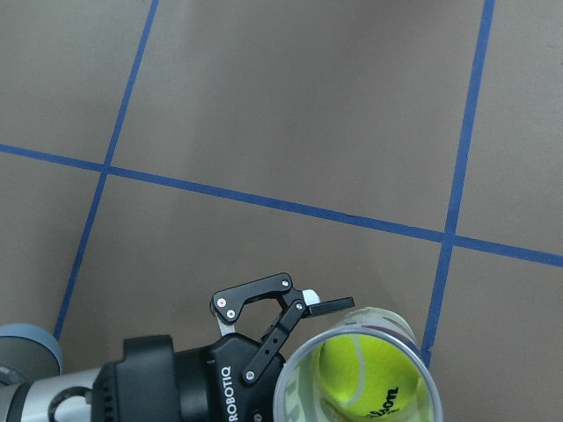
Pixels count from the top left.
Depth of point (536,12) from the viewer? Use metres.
0.396 m from the camera.
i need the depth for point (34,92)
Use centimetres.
Looks like 55.4 cm.
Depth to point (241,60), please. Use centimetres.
Depth: 47.6 cm.
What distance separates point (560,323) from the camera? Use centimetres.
Looks like 34.7 cm.
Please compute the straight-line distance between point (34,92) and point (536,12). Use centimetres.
Close to 61.0 cm.
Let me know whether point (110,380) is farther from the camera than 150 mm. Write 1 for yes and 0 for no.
1
